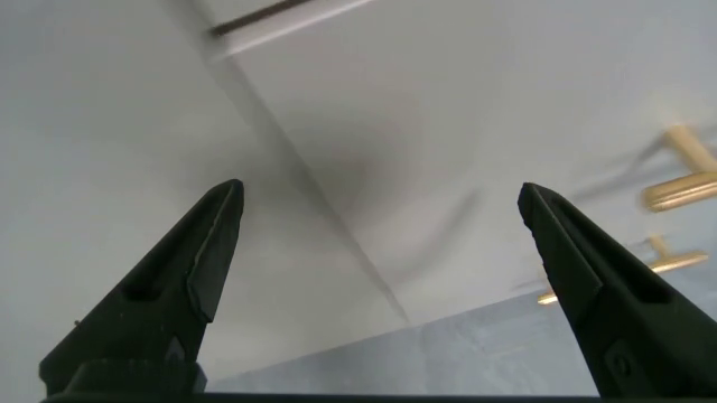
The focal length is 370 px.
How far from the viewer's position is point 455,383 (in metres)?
0.520

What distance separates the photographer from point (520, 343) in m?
0.523

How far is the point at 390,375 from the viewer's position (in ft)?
1.798

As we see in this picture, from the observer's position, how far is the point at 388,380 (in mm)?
547

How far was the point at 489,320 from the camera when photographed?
21.58 inches

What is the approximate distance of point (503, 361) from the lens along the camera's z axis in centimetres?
51.7
